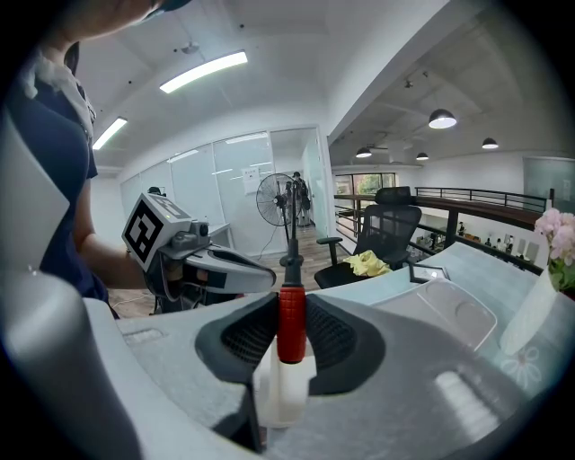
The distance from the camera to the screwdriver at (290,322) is 0.10 m.
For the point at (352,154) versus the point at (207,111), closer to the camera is the point at (207,111).
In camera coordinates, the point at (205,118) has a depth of 2.10 m.
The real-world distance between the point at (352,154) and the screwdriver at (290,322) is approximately 5.48 m.
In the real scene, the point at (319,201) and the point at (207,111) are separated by 3.16 m, point to point.
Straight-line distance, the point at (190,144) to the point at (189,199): 1.17 m.
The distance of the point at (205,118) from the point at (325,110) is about 2.47 m.
